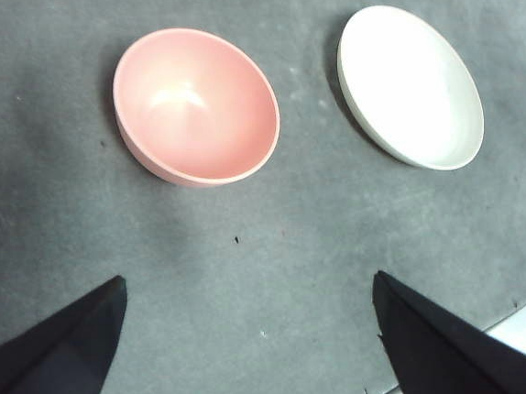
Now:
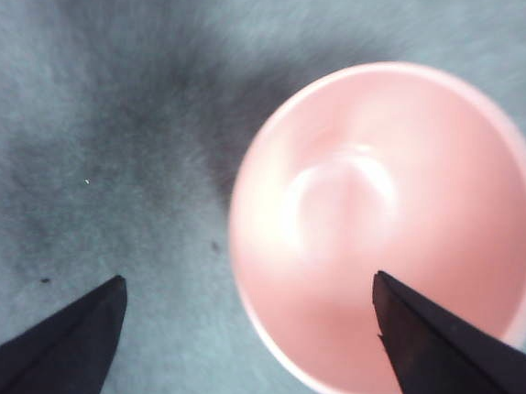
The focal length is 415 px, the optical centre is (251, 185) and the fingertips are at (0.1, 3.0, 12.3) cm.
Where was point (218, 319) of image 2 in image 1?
[104, 185]
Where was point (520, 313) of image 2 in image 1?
[268, 152]
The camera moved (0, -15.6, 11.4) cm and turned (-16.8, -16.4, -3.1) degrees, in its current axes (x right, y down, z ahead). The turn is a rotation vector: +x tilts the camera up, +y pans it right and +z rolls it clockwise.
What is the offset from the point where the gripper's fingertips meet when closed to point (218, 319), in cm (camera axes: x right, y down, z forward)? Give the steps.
In image 1: (104, 185)
Lens distortion: small
Without the rotation = (104, 185) rotated by (16.8, 16.4, 3.1) degrees = (229, 58)
Disparity in y = 58 − 319 = -261 px
Pixels from centre = 58 − 185 = -127 px
Depth = (focal length × move down − pixels from centre × move ahead) ÷ disparity = (415 × (-15.6) − (-127) × 11.4) ÷ (-261) = (-6474 − (-1447.8)) ÷ (-261) = -5026.2 ÷ (-261) = 19.3 cm
Right of the camera = (x − centre x) × depth ÷ focal length = (218 − 251) × 19.3 ÷ 415 = -1.5 cm
Down from the camera = (y − centre y) × depth ÷ focal length = (319 − 185) × 19.3 ÷ 415 = 6.2 cm
From the fingertips = (right, down, depth) − fingertips = (-1.5, 6.2, 19.3) − (0.1, 3.0, 12.3) = (-1.6, 3.2, 7.0) cm
Would the fingertips close on that exact spot? no
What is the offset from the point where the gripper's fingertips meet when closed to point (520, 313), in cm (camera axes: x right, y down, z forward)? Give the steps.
In image 1: (268, 152)
Lens distortion: small
Without the rotation = (268, 152) rotated by (16.8, 16.4, 3.1) degrees = (404, 21)
Disparity in y = 21 − 313 = -292 px
Pixels from centre = 21 − 185 = -164 px
Depth = (focal length × move down − pixels from centre × move ahead) ÷ disparity = (415 × (-15.6) − (-164) × 11.4) ÷ (-292) = (-6474 − (-1869.6)) ÷ (-292) = -4604.4 ÷ (-292) = 15.8 cm
Right of the camera = (x − centre x) × depth ÷ focal length = (520 − 251) × 15.8 ÷ 415 = 10.2 cm
Down from the camera = (y − centre y) × depth ÷ focal length = (313 − 185) × 15.8 ÷ 415 = 4.9 cm
From the fingertips = (right, down, depth) − fingertips = (10.2, 4.9, 15.8) − (0.1, 3.0, 12.3) = (10.1, 1.9, 3.5) cm
Would the fingertips close on that exact spot? no
